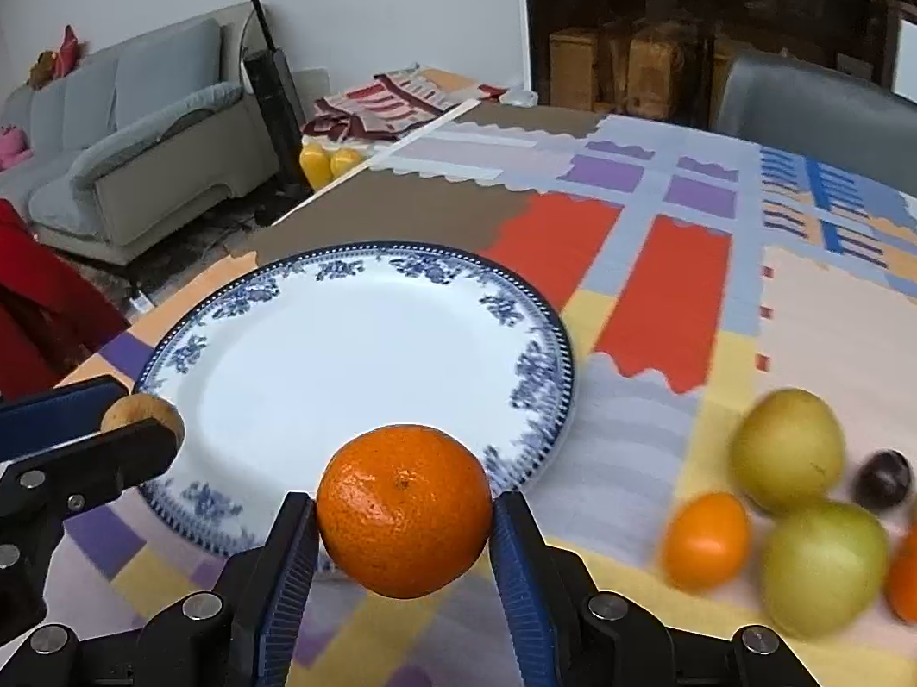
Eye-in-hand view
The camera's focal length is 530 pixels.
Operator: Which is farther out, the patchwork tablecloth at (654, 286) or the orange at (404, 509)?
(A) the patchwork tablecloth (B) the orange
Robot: A
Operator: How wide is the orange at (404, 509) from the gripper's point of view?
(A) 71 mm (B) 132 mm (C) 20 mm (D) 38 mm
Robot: D
